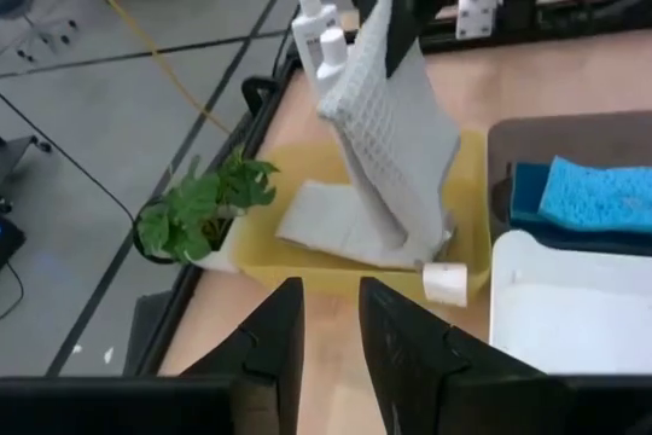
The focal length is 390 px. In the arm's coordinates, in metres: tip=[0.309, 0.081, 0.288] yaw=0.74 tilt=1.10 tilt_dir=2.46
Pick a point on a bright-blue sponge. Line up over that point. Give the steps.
Bright-blue sponge: pixel (618, 198)
Spot straight below the gripper: below the picture
Error right in the picture ≈ 0.213 m
Error up in the picture ≈ 0.170 m
Picture right, in the arm's axes = (cos(yaw), sin(yaw)) = (cos(0.74), sin(0.74)) = (0.738, 0.674)
Picture up, in the arm's axes = (-sin(yaw), cos(yaw)) = (-0.674, 0.738)
Move = error right × picture right + error up × picture up = 0.213 × (0.738, 0.674) + 0.170 × (-0.674, 0.738) = (0.043, 0.269) m
New position = tip + move = (0.309, 0.081) + (0.043, 0.269) = (0.352, 0.350) m
Length of the move = √(0.043² + 0.269²) = 0.272 m
Lined up before the move (within 0.02 m)? 0.272 ≥ 0.02, so no
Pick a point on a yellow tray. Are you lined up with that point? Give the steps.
Yellow tray: pixel (333, 273)
Spot straight below the gripper: below the picture
Error right in the picture ≈ -0.036 m
Error up in the picture ≈ 0.161 m
Picture right, in the arm's axes = (cos(yaw), sin(yaw)) = (cos(0.74), sin(0.74)) = (0.738, 0.674)
Picture up, in the arm's axes = (-sin(yaw), cos(yaw)) = (-0.674, 0.738)
Move = error right × picture right + error up × picture up = -0.036 × (0.738, 0.674) + 0.161 × (-0.674, 0.738) = (-0.135, 0.095) m
New position = tip + move = (0.309, 0.081) + (-0.135, 0.095) = (0.174, 0.176) m
Length of the move = √((-0.135)² + 0.095²) = 0.165 m
Lined up (within 0.02 m)? 0.165 ≥ 0.02, so no
